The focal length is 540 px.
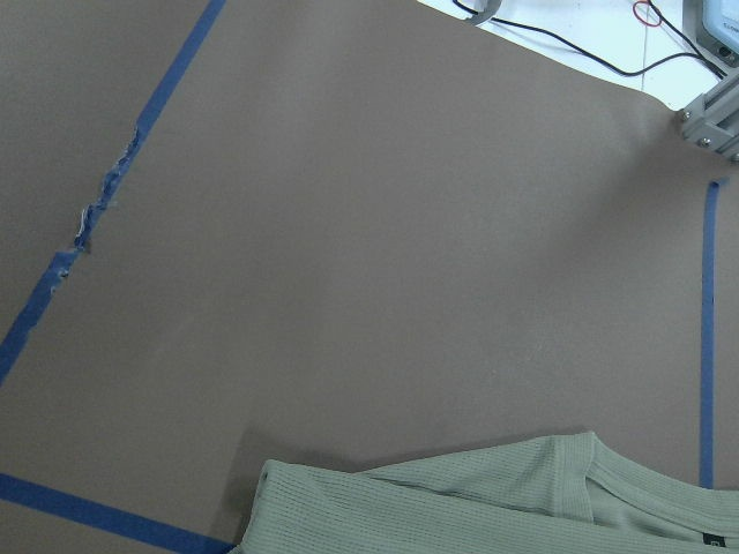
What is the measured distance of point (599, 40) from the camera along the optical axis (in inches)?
24.74

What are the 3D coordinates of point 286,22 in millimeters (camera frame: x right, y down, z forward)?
(-59, -183, 381)

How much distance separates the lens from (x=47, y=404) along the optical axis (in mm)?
258

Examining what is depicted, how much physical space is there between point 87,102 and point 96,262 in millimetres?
105

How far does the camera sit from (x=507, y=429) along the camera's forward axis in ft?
1.019

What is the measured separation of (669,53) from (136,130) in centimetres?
62.9

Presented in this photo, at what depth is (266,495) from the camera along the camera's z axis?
265mm

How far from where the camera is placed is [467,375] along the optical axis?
1.038ft

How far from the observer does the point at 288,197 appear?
330mm

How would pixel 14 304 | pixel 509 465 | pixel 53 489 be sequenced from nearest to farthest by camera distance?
pixel 53 489, pixel 14 304, pixel 509 465

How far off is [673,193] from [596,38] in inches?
12.05

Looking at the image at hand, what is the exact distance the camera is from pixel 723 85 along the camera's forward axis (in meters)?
0.401

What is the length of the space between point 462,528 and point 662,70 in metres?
0.597

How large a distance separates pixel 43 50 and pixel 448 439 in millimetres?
336

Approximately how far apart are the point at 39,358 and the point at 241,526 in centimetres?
12.9

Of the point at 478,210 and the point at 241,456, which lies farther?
the point at 478,210

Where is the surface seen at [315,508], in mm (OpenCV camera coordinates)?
(-27, 114, 269)

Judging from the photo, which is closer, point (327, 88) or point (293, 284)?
point (293, 284)

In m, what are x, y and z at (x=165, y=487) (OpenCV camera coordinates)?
(-0.098, 0.100, 0.257)

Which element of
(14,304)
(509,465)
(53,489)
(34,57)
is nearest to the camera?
(53,489)

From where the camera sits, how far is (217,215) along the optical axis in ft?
1.033

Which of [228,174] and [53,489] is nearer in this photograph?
[53,489]

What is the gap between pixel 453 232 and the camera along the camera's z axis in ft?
1.149
